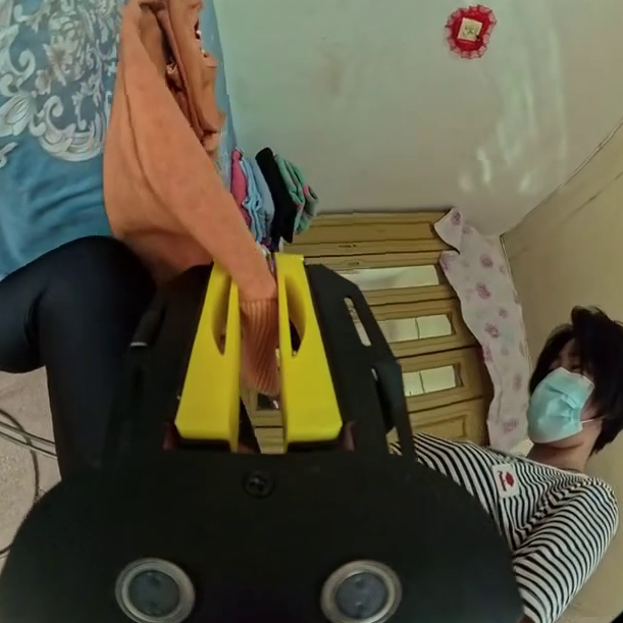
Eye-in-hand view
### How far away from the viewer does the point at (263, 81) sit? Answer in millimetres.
Roughly 1103 millimetres.

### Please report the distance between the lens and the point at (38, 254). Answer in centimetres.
That's 28.9 centimetres.

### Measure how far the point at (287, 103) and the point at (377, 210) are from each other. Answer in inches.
It's about 56.5 inches.

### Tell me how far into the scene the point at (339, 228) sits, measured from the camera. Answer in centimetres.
I'd estimate 238.6 centimetres.

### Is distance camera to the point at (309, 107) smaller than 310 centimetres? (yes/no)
Yes

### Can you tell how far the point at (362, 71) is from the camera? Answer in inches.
44.0 inches or so.

